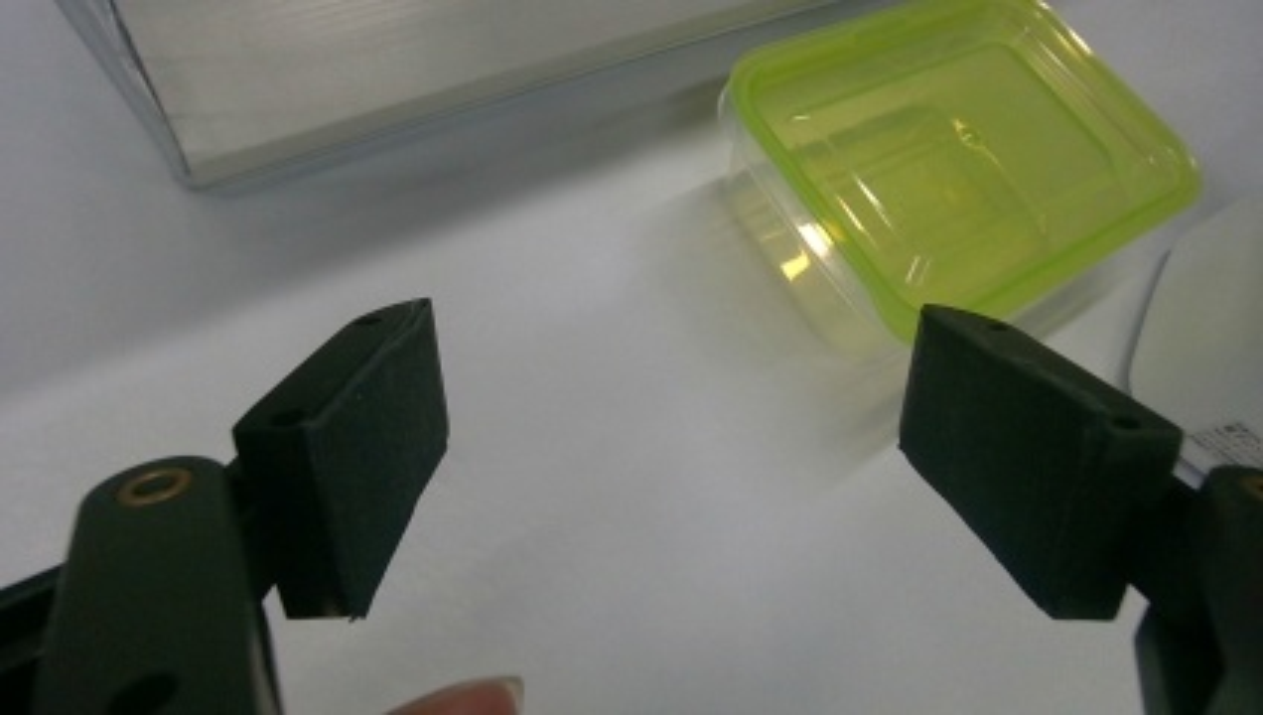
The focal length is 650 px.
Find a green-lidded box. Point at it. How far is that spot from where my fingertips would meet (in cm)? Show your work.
Where the fingertips would meet: at (660, 329), depth ≈ 10.8 cm
Green-lidded box: at (966, 165), depth ≈ 24.3 cm
Forward = object depth − fingertip depth = 24.3 − 10.8 = 13.5 cm
Right of the fingertips ≈ 12.2 cm
Down from the fingertips ≈ -6.8 cm
Distance = √(forward² + right² + down²) = √(13.5² + 12.2² + (-6.8)²) = 19.4 cm
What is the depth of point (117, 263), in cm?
18.9
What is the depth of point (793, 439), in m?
0.209
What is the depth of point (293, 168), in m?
0.213
